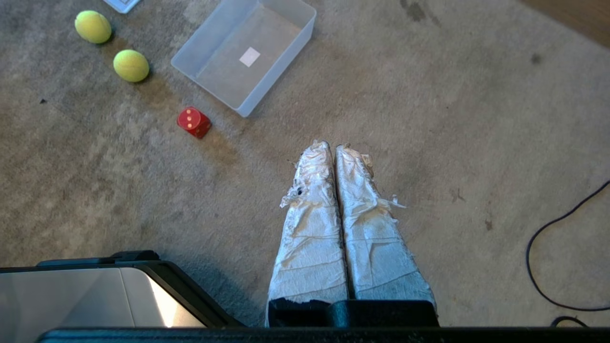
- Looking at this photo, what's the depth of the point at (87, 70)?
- roughly 698mm
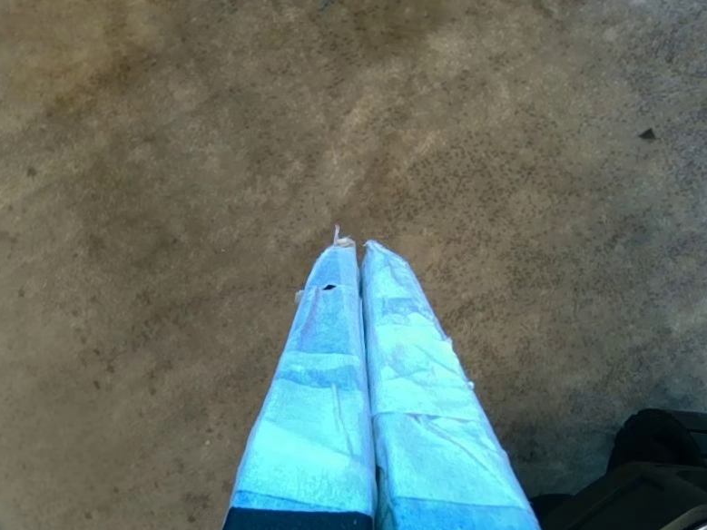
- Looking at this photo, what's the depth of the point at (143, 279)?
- roughly 533mm
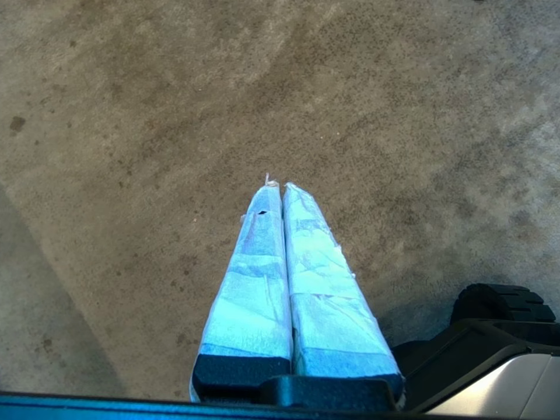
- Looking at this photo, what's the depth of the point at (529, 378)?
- roughly 356mm
